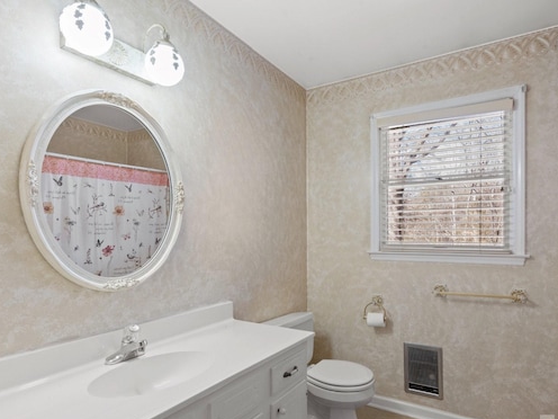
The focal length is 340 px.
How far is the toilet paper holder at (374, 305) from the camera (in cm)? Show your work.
Endpoints: (381, 296), (363, 318)
True span ≈ 21.4 cm
Span in pixels = √((381 - 363)² + (318 - 296)²) = 28 px
Depth = focal length · true span / span in pixels = 340 · 21.4 / 28 = 259.9 cm
